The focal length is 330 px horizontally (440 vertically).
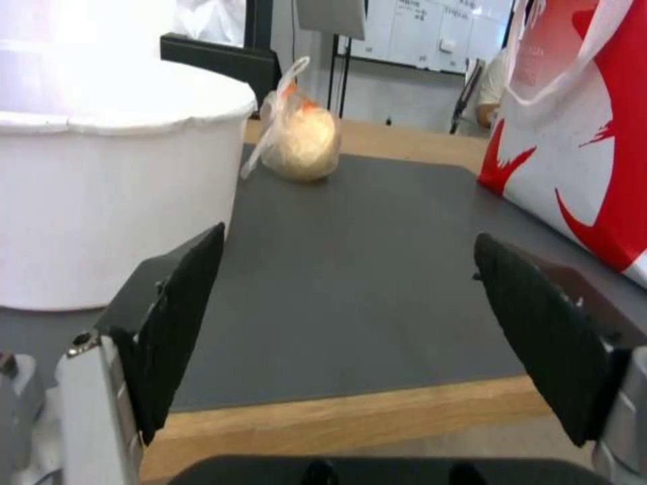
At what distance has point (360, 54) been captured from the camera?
2.781 m

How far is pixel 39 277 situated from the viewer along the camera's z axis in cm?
18.1

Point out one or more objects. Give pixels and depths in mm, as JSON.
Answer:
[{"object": "white-and-red takeout bag", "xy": [586, 154], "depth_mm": 355}, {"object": "beige ball", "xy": [300, 137], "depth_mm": 397}]

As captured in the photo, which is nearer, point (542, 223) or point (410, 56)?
point (542, 223)

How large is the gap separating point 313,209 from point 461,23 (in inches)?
126.66

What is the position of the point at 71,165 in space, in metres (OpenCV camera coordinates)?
(-0.125, -0.029, 0.158)

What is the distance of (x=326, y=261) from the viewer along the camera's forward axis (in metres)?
0.285

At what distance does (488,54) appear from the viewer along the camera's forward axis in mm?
3095

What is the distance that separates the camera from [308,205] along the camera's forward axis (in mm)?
365

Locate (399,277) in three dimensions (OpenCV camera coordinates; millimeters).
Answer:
(65, 23, 283)

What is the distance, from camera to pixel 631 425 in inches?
2.93

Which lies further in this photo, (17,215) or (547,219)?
(547,219)

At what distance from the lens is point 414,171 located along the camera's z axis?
0.538 meters

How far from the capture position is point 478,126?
2.043 metres

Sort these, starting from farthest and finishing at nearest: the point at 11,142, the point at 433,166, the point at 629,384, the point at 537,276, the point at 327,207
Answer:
the point at 433,166
the point at 327,207
the point at 11,142
the point at 537,276
the point at 629,384

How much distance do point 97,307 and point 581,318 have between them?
0.239 meters

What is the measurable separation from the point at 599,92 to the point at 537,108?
6.8 centimetres

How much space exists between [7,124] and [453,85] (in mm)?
3643
